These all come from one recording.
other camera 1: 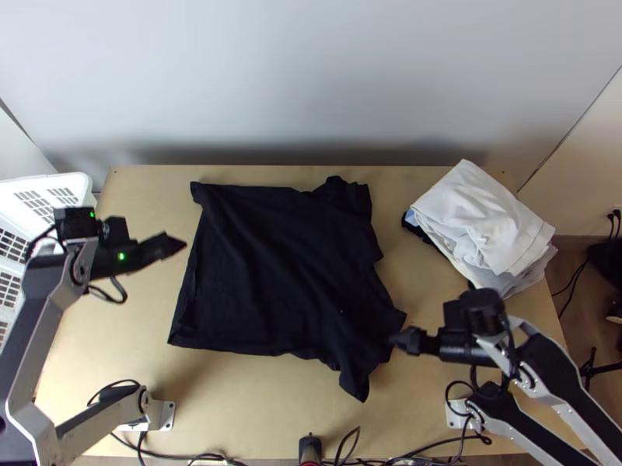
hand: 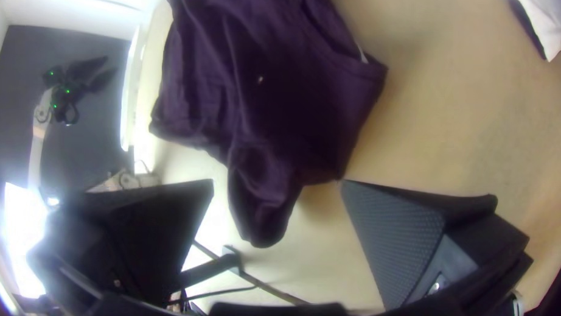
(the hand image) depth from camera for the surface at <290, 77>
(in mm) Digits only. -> 227
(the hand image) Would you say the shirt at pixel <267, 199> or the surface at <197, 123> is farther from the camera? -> surface at <197, 123>
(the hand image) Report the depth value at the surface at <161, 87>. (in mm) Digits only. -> 470
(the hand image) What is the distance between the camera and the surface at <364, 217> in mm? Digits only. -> 83
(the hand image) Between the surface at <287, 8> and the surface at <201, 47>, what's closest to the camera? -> surface at <287, 8>
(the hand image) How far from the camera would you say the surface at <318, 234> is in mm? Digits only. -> 230
